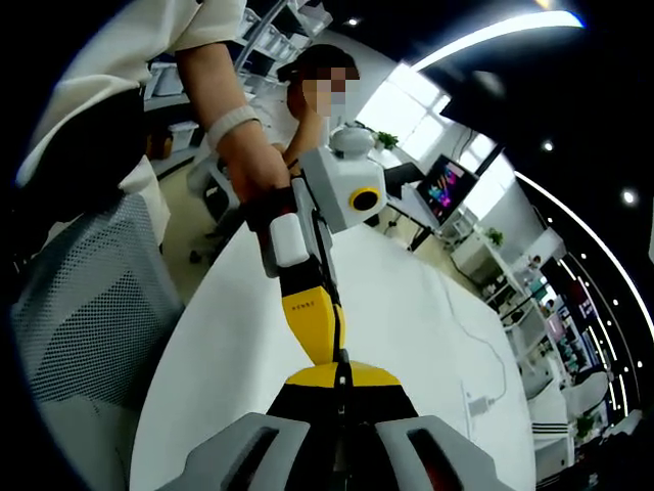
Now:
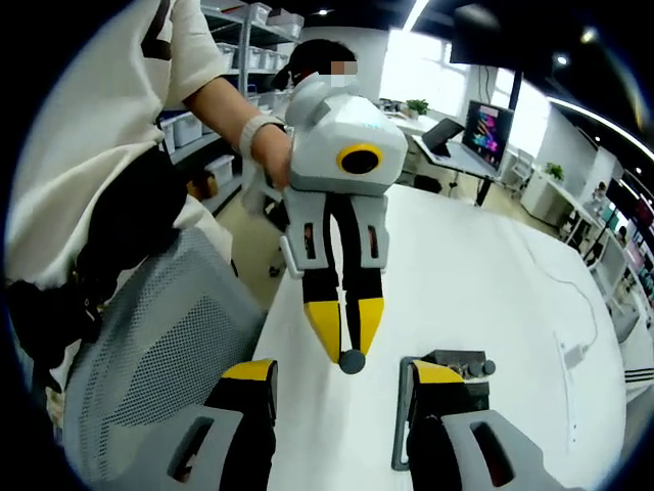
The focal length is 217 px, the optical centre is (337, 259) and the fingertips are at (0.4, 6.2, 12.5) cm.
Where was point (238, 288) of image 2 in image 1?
[162, 272]
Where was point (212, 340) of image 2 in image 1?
[129, 323]
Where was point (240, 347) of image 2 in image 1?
[154, 337]
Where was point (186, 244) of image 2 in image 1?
[125, 212]
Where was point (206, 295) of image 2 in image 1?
[131, 272]
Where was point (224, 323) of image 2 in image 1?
[143, 308]
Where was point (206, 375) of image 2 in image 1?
[119, 361]
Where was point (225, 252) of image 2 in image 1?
[159, 230]
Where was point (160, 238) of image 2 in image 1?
[102, 197]
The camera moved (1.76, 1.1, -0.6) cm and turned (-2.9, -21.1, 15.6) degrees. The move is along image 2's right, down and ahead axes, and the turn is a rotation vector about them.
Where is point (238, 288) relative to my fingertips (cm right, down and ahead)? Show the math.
Match in image 1: (162, 272)
Lens distortion: too large to triangulate
Depth ≈ 25.0 cm
Right of the camera ≈ -12.3 cm
Down from the camera ≈ 3.7 cm
Offset = (right, down, depth) - fingertips = (-12.3, 3.7, 25.0) - (0.4, 6.2, 12.5) = (-12.7, -2.5, 12.5) cm
Between the fingers? no
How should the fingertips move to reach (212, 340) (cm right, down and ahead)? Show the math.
Match in image 1: (129, 323)
Lens distortion: too large to triangulate
Depth ≈ 21.6 cm
Right of the camera ≈ -15.0 cm
Down from the camera ≈ 9.7 cm
Offset = (right, down, depth) - fingertips = (-15.0, 9.7, 21.6) - (0.4, 6.2, 12.5) = (-15.4, 3.5, 9.1) cm
Between the fingers? no
